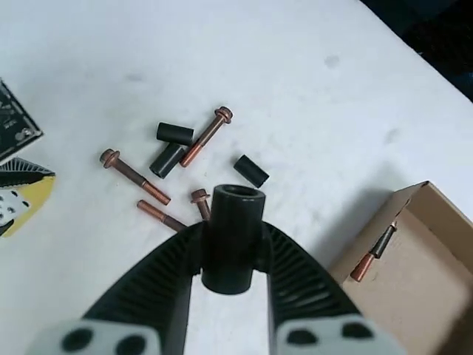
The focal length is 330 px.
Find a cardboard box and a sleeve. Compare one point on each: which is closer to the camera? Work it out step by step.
Cardboard box: pixel (435, 285), depth: about 34.0 cm
Sleeve: pixel (235, 222), depth: about 11.0 cm
Comparison: 11.0 < 34.0
Answer: sleeve
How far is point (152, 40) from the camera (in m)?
0.35
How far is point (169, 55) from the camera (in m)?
0.35
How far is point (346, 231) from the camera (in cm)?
33.6
